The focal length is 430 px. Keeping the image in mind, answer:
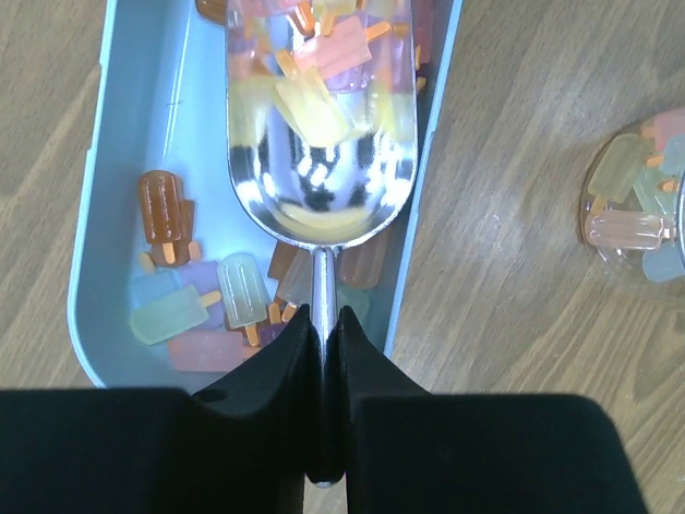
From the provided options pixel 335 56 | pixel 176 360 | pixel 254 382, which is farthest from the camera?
pixel 176 360

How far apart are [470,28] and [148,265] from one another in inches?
6.21

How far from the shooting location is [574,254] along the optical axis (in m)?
0.180

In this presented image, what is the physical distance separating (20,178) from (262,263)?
10.2cm

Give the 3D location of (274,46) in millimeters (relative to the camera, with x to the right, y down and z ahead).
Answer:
(-22, -67, 135)

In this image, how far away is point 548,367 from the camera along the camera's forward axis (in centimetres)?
18.4

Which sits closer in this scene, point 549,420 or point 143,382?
point 549,420

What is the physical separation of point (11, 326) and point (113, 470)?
0.187m

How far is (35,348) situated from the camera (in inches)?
6.88

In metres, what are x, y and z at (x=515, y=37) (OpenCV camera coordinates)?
(0.070, -0.089, 0.171)

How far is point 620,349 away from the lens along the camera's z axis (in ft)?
0.607

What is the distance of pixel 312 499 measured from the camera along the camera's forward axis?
18.5 cm

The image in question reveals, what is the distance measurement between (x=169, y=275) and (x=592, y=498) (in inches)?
6.30

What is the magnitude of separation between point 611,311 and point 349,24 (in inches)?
6.22

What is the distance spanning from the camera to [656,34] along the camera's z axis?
0.174 meters

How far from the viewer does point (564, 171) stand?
0.581 feet

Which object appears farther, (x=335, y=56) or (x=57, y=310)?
(x=57, y=310)

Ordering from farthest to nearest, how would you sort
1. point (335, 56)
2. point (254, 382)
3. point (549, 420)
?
point (335, 56) > point (254, 382) > point (549, 420)

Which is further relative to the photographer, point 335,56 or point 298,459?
point 335,56

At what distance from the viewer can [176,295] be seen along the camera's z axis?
0.537ft

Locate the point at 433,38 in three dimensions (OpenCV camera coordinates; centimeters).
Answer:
(3.4, -8.0, 15.7)

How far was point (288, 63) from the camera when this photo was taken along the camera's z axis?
135 mm

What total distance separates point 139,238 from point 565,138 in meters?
0.176
